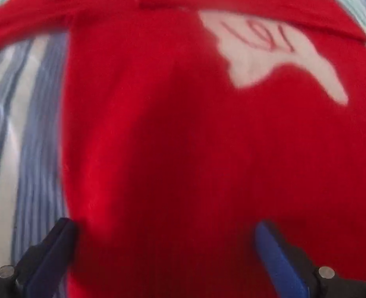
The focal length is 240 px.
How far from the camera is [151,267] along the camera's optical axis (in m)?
0.095

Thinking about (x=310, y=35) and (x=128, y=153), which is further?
(x=310, y=35)

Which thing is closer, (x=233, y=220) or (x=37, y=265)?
(x=37, y=265)

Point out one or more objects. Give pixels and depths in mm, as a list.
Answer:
- small red knit sweater (168, 131): 125 mm

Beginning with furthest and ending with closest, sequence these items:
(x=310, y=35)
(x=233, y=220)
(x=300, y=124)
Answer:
(x=310, y=35) > (x=300, y=124) > (x=233, y=220)

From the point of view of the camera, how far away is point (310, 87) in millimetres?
154

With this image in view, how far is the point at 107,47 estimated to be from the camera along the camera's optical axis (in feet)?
0.526

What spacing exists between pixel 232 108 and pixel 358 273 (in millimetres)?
126

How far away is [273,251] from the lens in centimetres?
8.8

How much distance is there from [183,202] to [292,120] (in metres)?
0.084

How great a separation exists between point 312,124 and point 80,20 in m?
0.199

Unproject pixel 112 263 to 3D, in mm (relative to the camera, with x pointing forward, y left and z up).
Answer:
(93, 30, -50)

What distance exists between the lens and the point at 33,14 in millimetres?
181

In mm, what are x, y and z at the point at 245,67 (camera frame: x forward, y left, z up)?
(157, -44, 56)

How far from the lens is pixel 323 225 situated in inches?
4.39

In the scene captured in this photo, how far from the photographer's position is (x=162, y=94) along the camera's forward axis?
0.453 ft

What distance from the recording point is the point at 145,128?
0.124 metres
